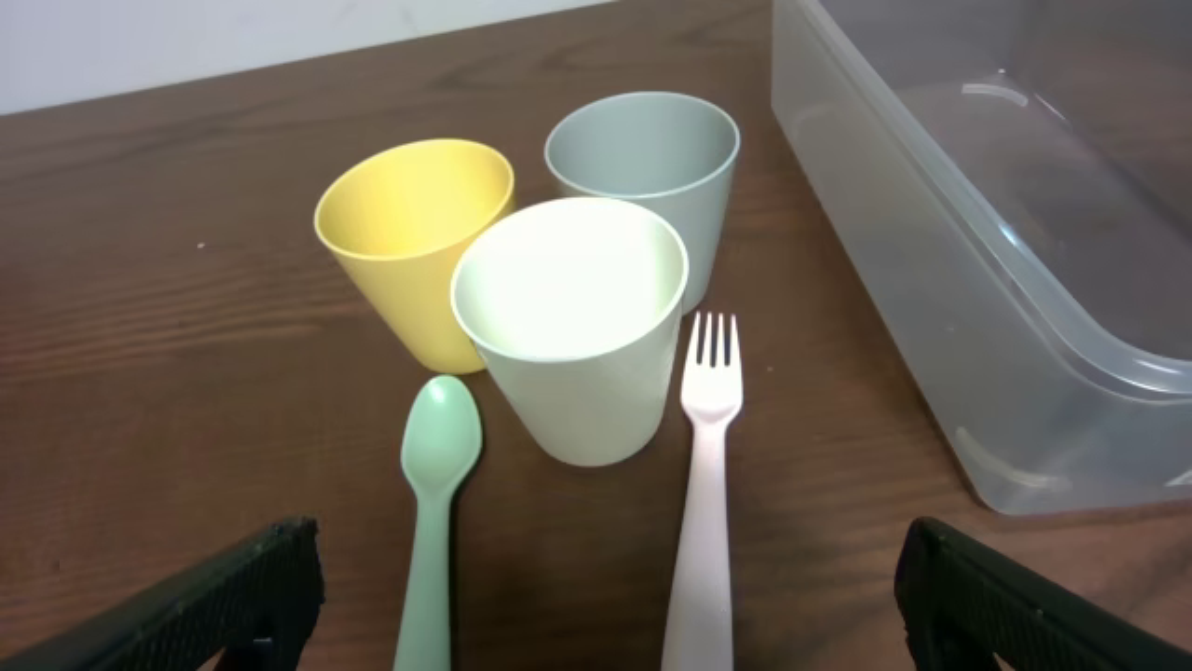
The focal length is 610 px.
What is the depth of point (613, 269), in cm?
22.9
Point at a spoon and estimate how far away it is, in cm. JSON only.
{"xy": [440, 444], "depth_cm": 24.8}
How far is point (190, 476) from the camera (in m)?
0.261
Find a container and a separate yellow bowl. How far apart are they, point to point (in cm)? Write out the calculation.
Container: at (988, 114), depth ≈ 37.1 cm
Separate yellow bowl: at (406, 207), depth ≈ 27.0 cm
Difference across the image ≈ 33.6 cm
Depth difference = 37.1 − 27.0 = 10.1 cm
Total distance = √(difference across the image² + depth difference²) = √(33.6² + 10.1²) = 35.1 cm
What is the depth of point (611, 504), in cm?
23.2
